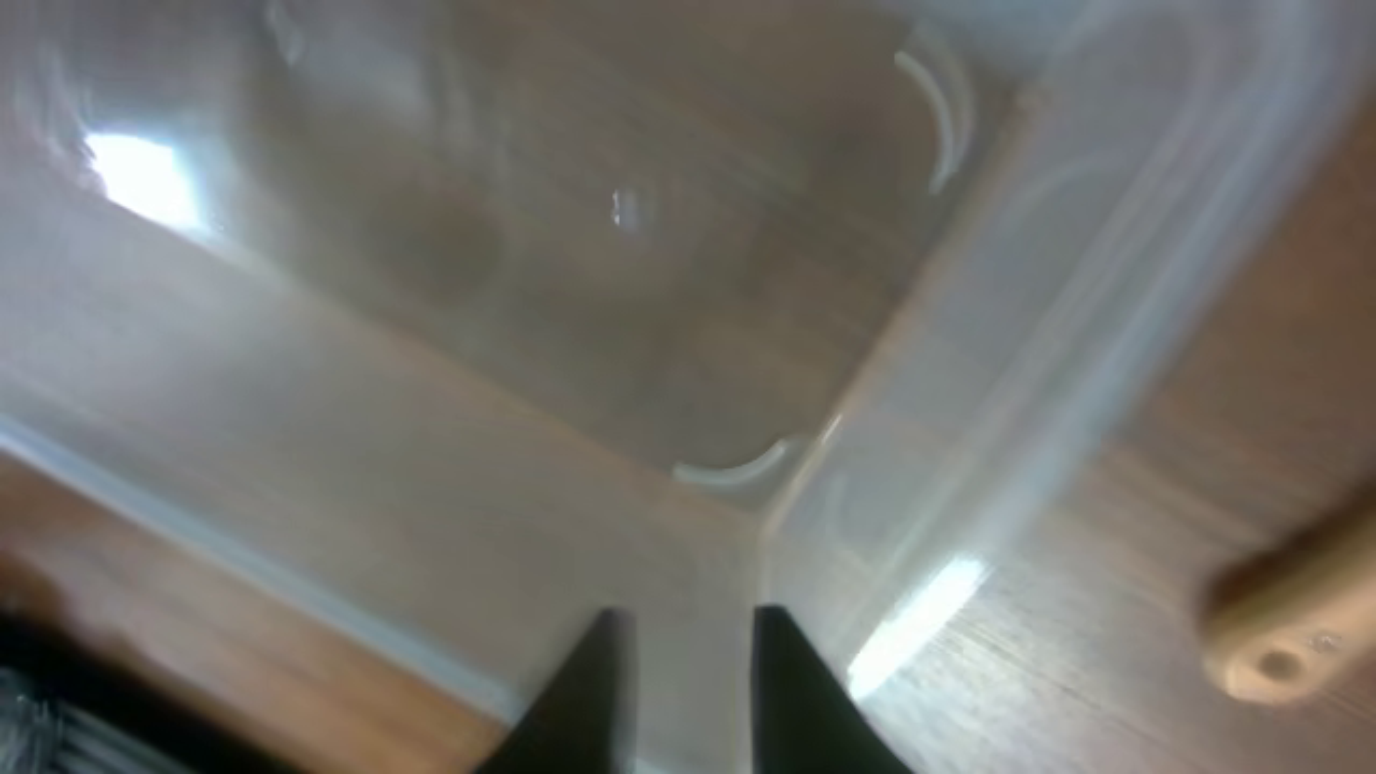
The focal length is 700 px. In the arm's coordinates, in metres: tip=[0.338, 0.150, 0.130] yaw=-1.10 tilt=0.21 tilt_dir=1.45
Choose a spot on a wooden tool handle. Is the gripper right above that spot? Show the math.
Wooden tool handle: pixel (1293, 635)
Where the gripper would land: (758, 365)
Error right in the picture: about 0.159 m
Error up in the picture: about -0.069 m
Picture right, in the arm's axes = (cos(yaw), sin(yaw)) = (cos(-1.10), sin(-1.10)) = (0.454, -0.891)
Picture up, in the arm's axes = (-sin(yaw), cos(yaw)) = (0.891, 0.454)
Move = error right * picture right + error up * picture up = 0.159 * (0.454, -0.891) + (-0.069) * (0.891, 0.454) = (0.011, -0.173) m
Target = tip + move = (0.338, 0.150) + (0.011, -0.173) = (0.349, -0.023) m
Length of the move = sqrt(0.011^2 + (-0.173)^2) = 0.173 m
Lined up (within 0.02 m)? 0.173 >= 0.02, so no
